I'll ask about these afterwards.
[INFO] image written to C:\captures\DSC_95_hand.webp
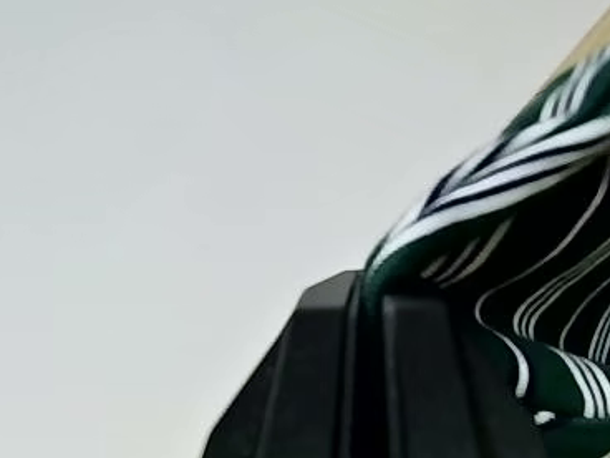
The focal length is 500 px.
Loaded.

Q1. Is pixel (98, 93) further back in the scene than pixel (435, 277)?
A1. yes

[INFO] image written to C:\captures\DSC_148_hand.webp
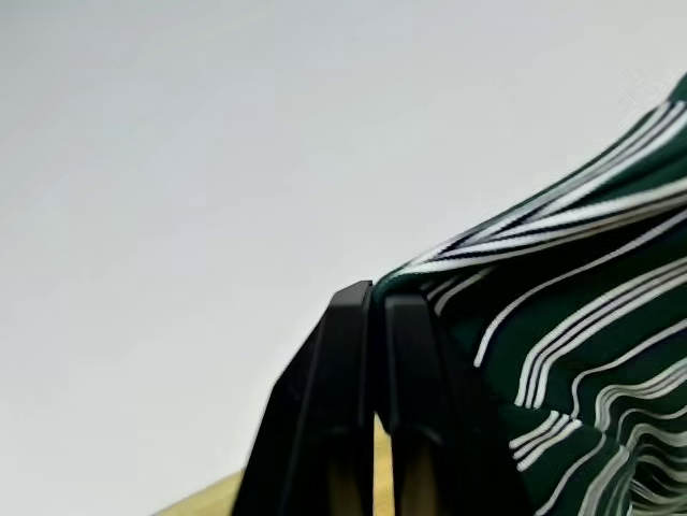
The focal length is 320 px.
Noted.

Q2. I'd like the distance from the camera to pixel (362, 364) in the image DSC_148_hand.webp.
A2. 0.061 meters

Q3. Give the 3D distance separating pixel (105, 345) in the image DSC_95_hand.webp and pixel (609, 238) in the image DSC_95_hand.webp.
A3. 0.549 meters

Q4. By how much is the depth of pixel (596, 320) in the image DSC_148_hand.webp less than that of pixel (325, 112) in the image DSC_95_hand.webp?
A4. 0.520 meters

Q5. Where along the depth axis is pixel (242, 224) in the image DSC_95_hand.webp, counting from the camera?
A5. 0.594 meters

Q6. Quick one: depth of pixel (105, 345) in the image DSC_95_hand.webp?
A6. 0.549 meters

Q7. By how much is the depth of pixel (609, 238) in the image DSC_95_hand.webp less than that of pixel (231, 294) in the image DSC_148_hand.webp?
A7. 0.357 meters

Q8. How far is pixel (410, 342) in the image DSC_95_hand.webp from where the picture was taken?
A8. 0.066 meters

